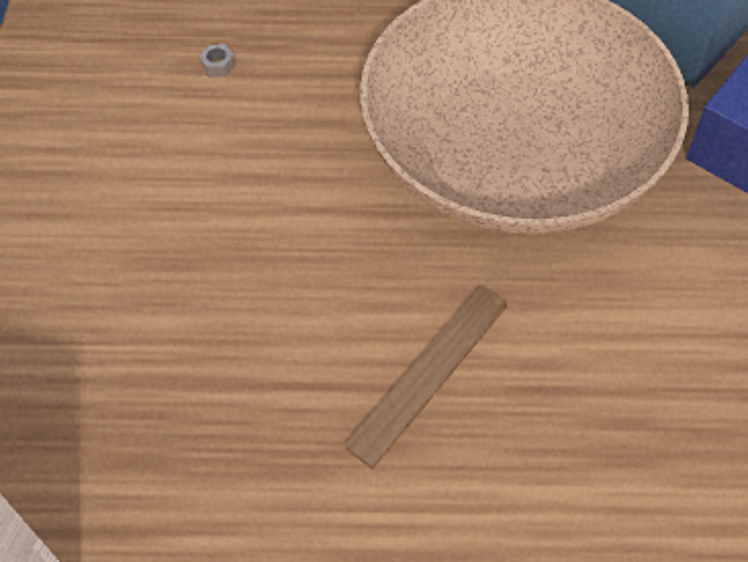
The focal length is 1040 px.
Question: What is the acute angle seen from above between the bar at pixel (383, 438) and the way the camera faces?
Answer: 41 degrees

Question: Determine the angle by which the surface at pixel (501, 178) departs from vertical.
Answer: 90 degrees

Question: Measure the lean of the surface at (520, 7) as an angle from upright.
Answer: 30 degrees

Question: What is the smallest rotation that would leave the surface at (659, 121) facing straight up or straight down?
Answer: 53 degrees

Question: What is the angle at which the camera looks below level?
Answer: 58 degrees

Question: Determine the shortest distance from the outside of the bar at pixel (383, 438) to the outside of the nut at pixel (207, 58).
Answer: 0.148 meters

